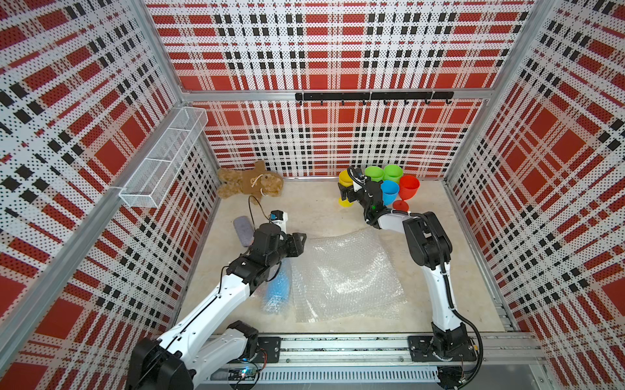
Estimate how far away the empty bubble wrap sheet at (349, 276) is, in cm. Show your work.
Opposite edges: (346, 230), (352, 321)
Actual size ≈ 34.4 cm
Apparent size = √((352 - 346)² + (321 - 230)²) = 91 px
Focal length ≈ 240 px
Depth = focal length × actual size / apparent size = 240 × 34.4 / 91 = 90.7 cm
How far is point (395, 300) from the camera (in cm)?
81.6
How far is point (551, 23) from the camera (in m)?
0.70
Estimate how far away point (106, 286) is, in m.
0.61
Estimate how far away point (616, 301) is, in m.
0.56
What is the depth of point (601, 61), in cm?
57.6
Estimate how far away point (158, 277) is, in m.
0.81
